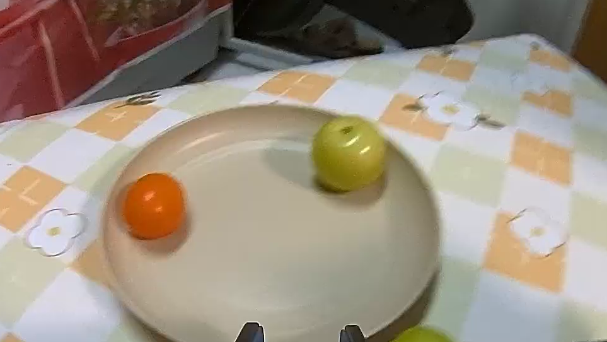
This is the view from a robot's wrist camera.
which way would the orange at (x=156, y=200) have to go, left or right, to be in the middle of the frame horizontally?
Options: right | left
right

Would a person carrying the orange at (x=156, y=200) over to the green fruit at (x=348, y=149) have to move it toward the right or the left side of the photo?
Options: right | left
right

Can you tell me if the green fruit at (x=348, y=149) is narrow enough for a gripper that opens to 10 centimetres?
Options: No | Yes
Yes

